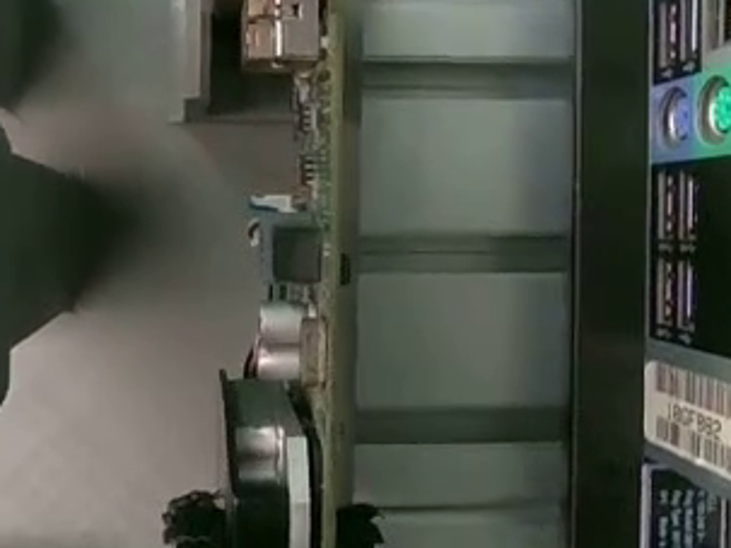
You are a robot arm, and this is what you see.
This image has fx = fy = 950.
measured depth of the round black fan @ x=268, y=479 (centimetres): 13
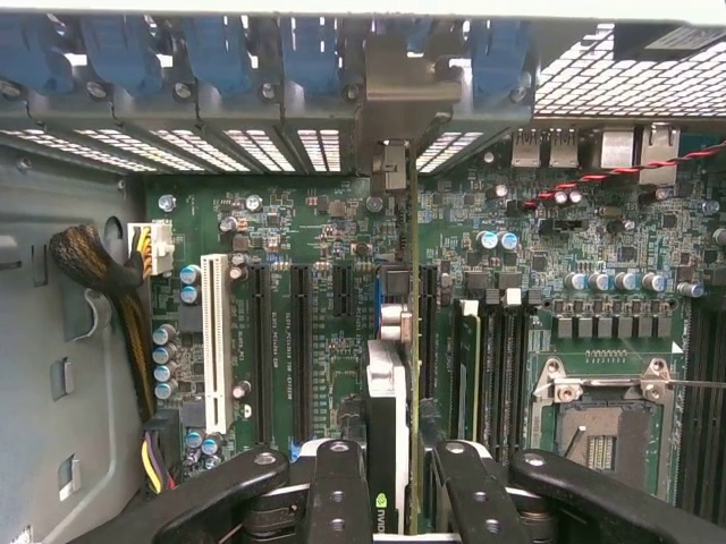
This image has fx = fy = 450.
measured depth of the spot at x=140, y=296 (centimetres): 21
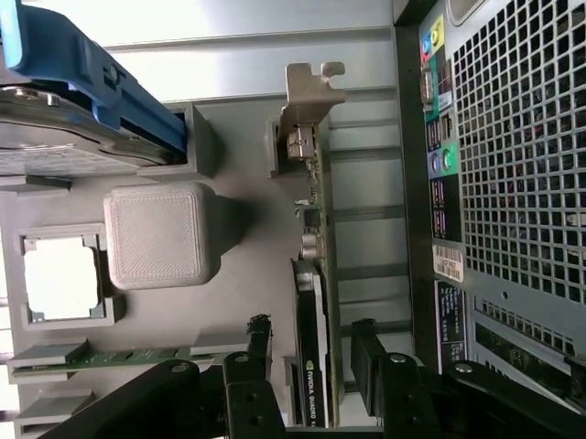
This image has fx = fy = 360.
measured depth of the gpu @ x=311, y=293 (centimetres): 16
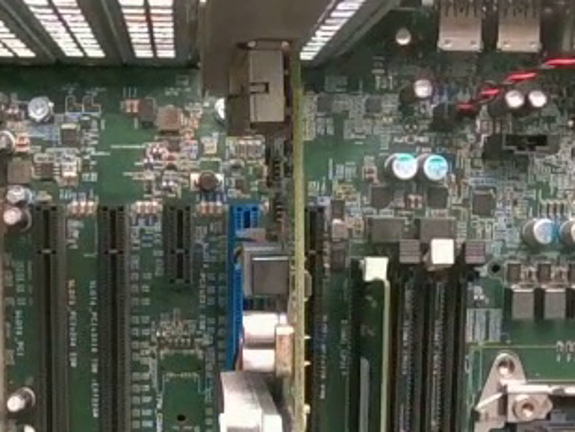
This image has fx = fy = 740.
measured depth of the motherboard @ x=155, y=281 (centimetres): 23
